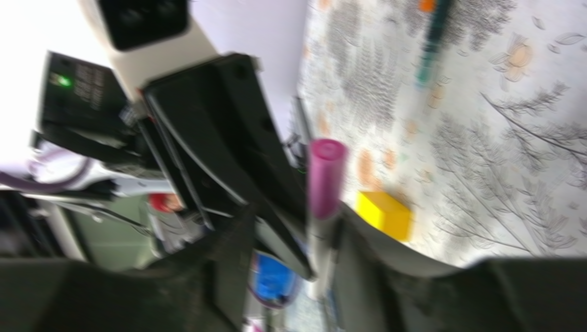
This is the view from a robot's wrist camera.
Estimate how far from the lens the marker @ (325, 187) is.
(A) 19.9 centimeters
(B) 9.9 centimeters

(B)

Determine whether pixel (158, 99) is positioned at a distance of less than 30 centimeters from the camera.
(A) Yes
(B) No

(A)

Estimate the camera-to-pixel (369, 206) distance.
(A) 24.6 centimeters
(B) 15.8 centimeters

(A)

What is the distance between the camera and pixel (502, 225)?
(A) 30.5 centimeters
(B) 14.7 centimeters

(B)

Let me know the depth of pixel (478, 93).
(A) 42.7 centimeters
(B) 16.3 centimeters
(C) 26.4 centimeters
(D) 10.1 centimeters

(B)

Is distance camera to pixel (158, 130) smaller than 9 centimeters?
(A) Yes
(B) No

(B)

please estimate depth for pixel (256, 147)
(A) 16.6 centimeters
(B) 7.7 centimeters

(A)

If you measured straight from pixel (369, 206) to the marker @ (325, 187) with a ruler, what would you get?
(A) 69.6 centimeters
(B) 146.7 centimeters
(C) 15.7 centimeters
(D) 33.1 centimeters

(C)

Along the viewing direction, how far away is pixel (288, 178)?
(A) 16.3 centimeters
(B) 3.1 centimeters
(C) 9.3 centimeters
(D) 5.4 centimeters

(A)

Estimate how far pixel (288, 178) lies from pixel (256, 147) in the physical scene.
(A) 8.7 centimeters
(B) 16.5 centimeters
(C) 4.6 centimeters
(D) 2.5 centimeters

(D)

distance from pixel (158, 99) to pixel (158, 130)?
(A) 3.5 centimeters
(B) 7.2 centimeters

(A)

